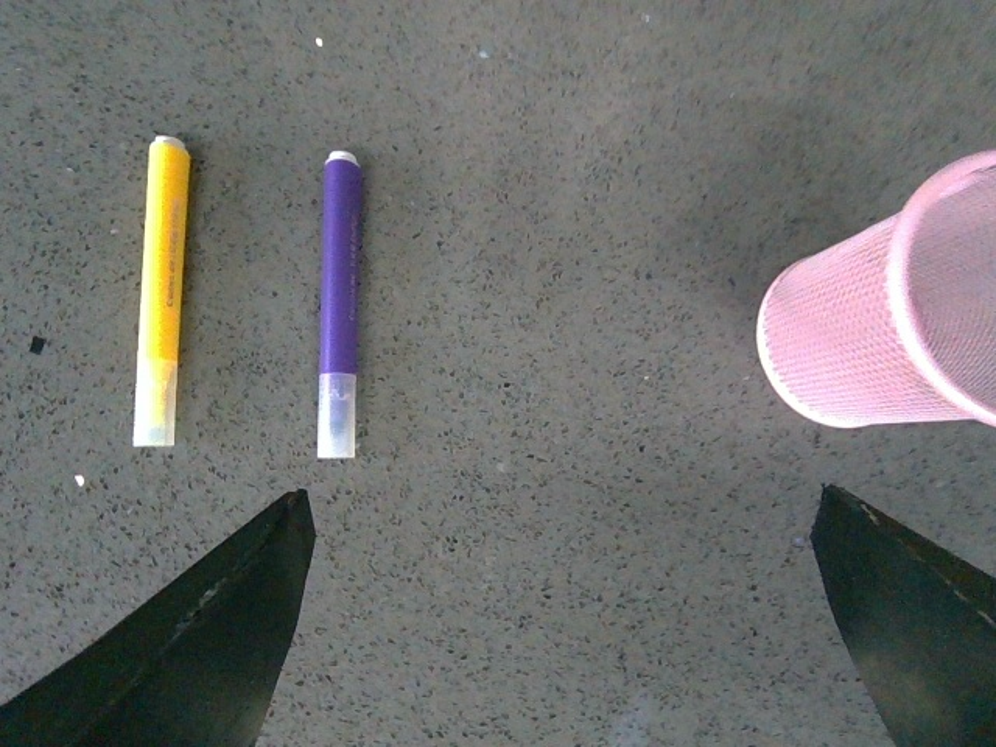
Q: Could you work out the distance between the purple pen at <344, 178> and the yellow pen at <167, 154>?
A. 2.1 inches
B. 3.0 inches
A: B
